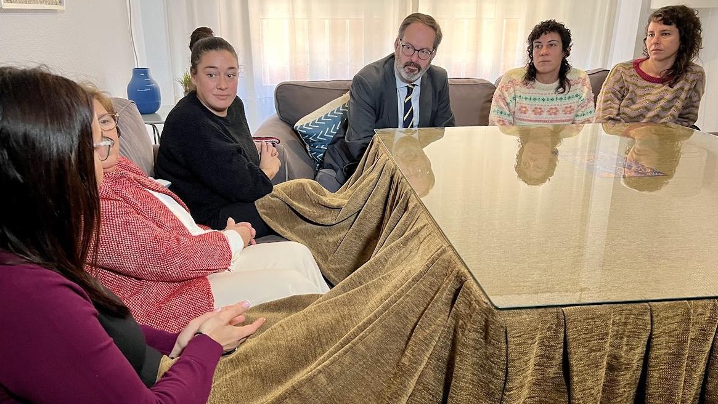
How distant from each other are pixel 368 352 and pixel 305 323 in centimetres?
19

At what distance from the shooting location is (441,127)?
2.47m

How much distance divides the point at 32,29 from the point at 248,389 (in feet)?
5.49

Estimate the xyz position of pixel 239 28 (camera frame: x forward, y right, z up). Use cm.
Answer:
(383, -82, 119)

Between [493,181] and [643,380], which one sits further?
[493,181]

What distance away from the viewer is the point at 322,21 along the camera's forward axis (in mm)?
3940

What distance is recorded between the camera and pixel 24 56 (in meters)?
1.93

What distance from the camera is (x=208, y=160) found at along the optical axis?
1.90m

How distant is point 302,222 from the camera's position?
6.73ft

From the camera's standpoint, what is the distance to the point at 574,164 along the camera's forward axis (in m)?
1.74

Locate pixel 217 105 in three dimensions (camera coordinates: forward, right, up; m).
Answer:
(2.02, -0.51, 0.35)

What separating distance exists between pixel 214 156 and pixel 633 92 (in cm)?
222

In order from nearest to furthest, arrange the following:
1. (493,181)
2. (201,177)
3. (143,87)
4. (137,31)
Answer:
1. (493,181)
2. (201,177)
3. (143,87)
4. (137,31)

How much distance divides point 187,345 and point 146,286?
0.40 metres

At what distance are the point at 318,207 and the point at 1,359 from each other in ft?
4.69

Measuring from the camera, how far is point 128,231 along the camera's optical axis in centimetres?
123

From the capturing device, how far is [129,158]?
192 centimetres

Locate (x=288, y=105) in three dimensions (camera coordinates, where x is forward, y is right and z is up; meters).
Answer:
(3.06, -0.39, 0.53)

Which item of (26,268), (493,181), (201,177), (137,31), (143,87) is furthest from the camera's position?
(137,31)

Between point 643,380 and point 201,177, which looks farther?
point 201,177

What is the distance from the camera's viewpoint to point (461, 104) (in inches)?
129

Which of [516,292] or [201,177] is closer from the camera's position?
[516,292]

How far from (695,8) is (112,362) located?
4325 mm
